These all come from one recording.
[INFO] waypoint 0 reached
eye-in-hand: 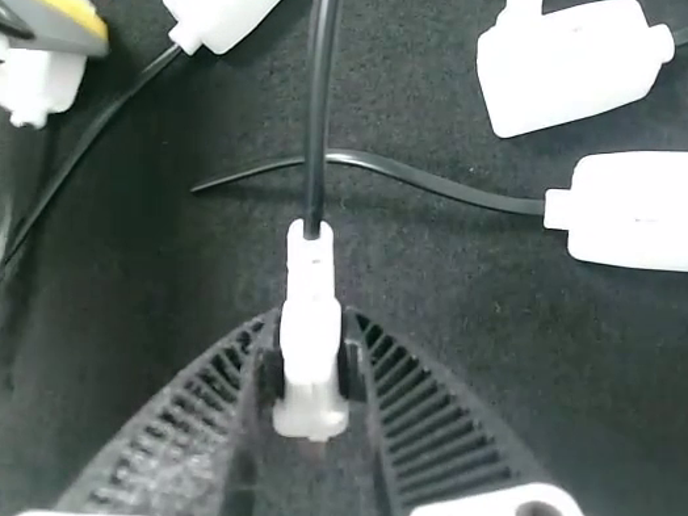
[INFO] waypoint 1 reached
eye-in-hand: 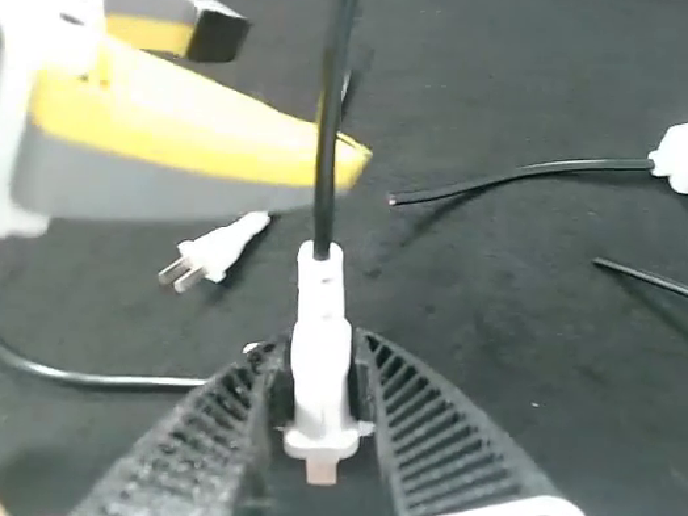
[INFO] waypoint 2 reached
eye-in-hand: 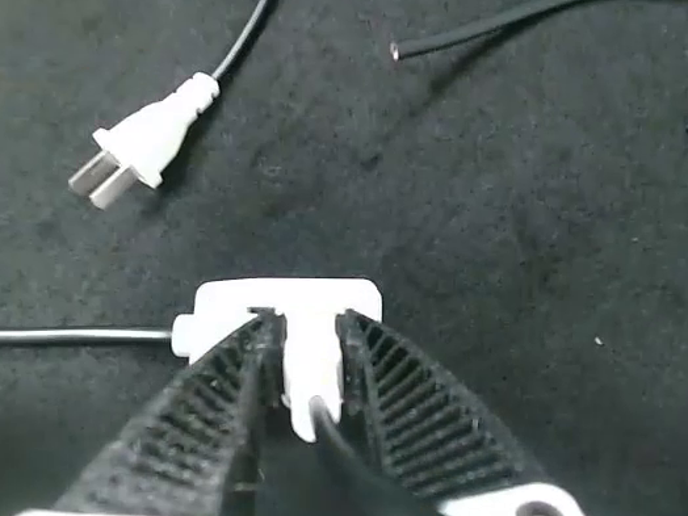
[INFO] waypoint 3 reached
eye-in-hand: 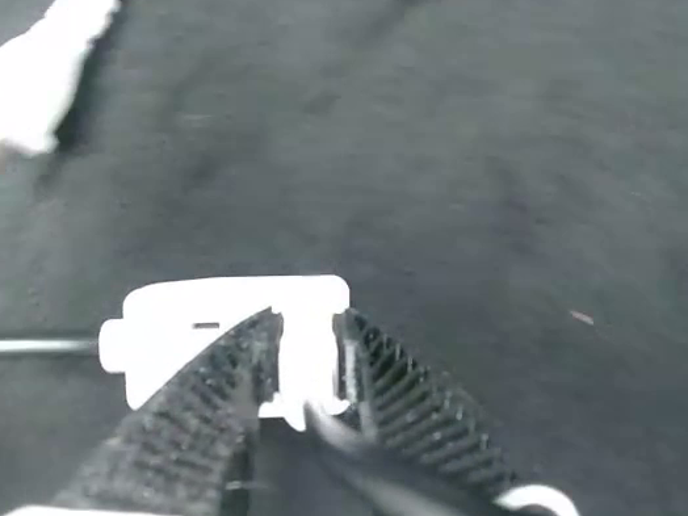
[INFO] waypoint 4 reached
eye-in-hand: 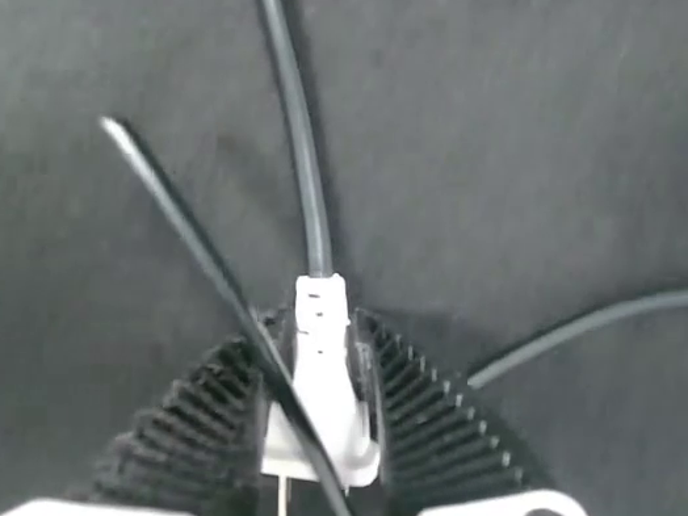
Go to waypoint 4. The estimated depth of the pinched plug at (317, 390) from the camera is 12.2 cm.
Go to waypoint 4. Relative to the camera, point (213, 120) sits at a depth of 11.3 cm.
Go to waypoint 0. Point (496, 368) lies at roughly 17.3 cm from the camera.
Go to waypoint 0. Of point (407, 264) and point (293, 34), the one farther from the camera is point (293, 34).
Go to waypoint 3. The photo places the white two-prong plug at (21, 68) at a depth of 13.9 cm.
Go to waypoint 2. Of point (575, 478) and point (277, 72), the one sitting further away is point (277, 72).
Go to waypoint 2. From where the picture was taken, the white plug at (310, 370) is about 12.1 cm away.
